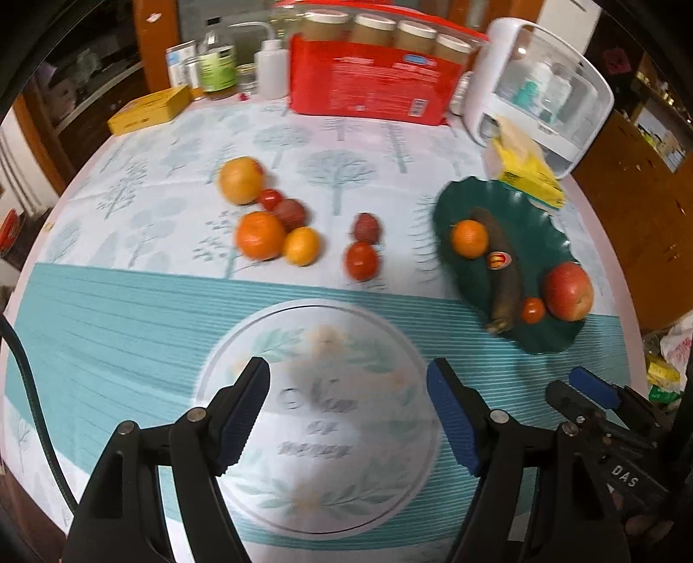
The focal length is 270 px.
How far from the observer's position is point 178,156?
1.006ft

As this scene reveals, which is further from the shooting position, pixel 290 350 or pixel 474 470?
pixel 290 350

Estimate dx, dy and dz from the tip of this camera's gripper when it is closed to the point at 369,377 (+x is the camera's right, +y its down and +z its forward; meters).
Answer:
(0.020, 0.032, 0.076)

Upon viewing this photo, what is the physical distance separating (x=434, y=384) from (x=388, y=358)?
4.30 inches

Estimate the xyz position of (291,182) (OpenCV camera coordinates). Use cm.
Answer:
(-6.4, -13.2, 29.3)

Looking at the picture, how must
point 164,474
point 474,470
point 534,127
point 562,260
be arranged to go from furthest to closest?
point 534,127, point 562,260, point 164,474, point 474,470

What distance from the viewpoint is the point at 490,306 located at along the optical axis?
224 mm

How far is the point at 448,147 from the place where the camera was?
37.8cm

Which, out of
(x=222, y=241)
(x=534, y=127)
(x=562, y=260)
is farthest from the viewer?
(x=534, y=127)

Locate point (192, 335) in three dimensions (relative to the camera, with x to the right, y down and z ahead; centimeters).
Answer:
(-13.2, 3.6, 20.3)

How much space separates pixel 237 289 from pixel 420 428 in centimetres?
19.8

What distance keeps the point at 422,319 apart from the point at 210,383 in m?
0.192

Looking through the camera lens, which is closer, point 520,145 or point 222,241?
point 222,241

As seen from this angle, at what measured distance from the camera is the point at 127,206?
0.258 m

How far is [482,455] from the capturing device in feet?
0.198

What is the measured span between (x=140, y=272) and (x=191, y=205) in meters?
0.099

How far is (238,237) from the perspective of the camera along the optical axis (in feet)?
0.716

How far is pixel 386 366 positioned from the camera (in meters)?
0.212

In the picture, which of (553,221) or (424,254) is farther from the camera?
(553,221)

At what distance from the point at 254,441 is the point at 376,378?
0.359 feet

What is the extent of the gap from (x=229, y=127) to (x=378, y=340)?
15.81 inches

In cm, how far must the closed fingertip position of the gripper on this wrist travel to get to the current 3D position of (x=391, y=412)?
9.5

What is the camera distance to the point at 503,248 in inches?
9.31

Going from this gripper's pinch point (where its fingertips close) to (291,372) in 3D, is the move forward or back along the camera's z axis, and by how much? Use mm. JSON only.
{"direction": "forward", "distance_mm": 71}

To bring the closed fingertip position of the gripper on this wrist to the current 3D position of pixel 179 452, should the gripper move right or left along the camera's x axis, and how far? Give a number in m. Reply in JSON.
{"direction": "left", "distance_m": 0.046}

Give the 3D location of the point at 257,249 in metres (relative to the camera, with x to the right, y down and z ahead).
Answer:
(-0.076, -0.038, 0.219)

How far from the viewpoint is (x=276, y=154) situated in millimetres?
317
